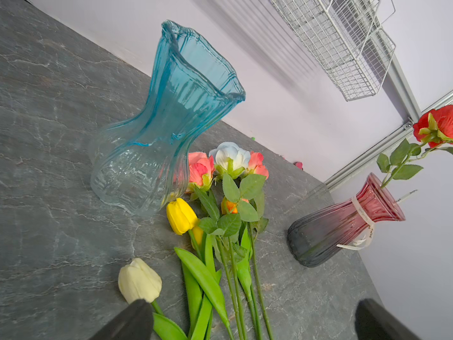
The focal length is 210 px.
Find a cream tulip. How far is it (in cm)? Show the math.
Pixel: (139, 279)
Edges: (124, 265), (152, 301)
Span in pixels = √((152 − 124)² + (301 − 265)²) = 46 px
Actual span ≈ 4.3 cm
Depth = focal length × actual span / span in pixels = 210 × 4.3 / 46 = 19.6 cm
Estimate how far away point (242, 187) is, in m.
0.386
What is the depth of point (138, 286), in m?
0.210
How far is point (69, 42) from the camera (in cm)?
36.0
